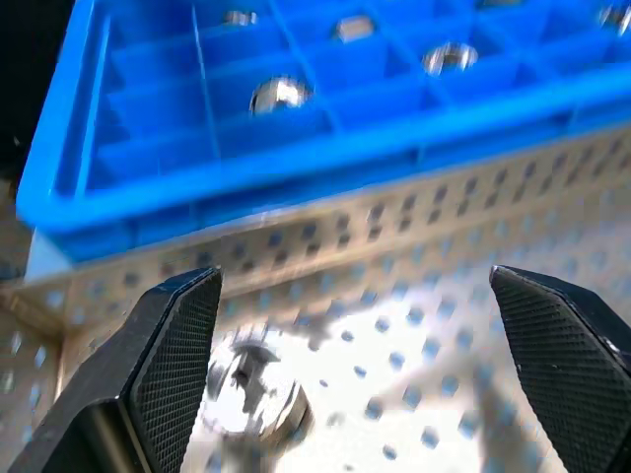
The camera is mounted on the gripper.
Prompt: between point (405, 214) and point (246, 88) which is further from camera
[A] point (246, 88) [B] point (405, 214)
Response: A

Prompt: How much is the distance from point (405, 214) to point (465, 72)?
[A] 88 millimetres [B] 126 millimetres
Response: A

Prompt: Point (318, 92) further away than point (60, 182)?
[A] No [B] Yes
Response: B

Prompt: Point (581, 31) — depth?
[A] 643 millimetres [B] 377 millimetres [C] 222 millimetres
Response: C

